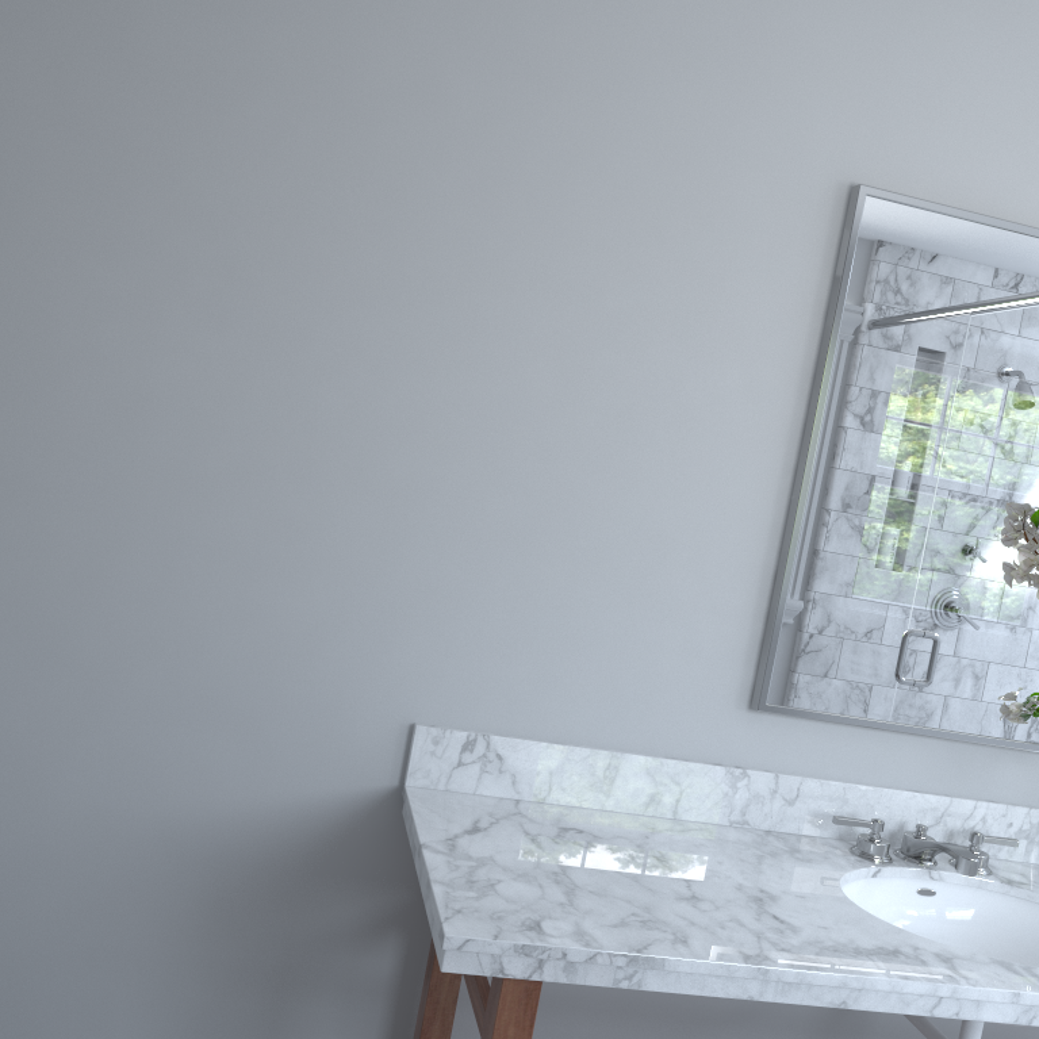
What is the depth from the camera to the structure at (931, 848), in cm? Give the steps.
Opposite edges: (832, 823), (1016, 846)
Real size across the line of sight ≈ 34.3 cm
Size in the image = sqrt((1016 - 832)^2 + (846 - 823)^2) = 185 px
Focal length ≈ 1200 px
Depth = focal length * real size / size in the image = 1200 * 34.3 / 185 = 222.5 cm
